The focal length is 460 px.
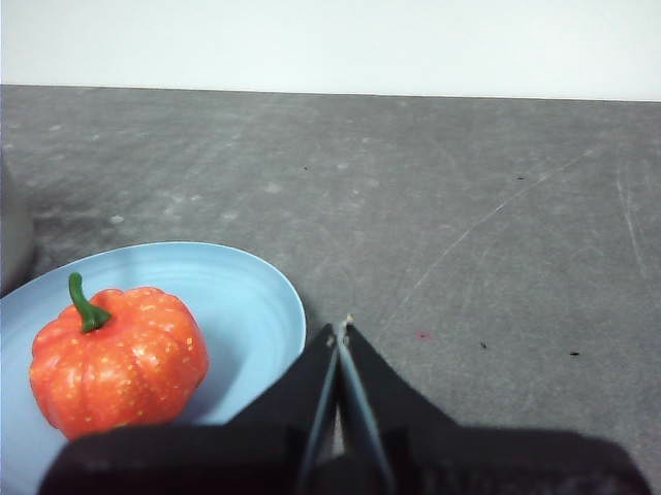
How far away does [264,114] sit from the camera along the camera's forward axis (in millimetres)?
664

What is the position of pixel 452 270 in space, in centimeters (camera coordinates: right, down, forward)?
(8.6, 1.9, 35.0)

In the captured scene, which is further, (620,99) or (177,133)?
(620,99)

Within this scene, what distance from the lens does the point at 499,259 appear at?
14.21 inches

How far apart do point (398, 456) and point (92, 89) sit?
0.887 meters

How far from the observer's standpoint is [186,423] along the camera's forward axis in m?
0.245

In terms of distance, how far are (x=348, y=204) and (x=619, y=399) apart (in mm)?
264

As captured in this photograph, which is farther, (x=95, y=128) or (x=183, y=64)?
(x=183, y=64)

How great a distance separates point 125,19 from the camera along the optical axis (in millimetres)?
738

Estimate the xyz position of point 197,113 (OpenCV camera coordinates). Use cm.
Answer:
(-20.2, -19.0, 66.9)

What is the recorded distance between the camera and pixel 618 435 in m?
0.235

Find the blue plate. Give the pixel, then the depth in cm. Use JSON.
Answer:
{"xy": [249, 299], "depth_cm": 31.9}

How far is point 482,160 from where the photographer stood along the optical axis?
0.514 m

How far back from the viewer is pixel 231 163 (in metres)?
0.523

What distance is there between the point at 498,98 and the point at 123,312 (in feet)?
2.078

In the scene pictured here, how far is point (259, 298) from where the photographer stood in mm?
316

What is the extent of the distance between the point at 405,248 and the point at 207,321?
16.4 cm

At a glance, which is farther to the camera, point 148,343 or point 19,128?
point 19,128

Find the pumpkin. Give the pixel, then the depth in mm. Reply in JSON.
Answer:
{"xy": [119, 356], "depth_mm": 209}
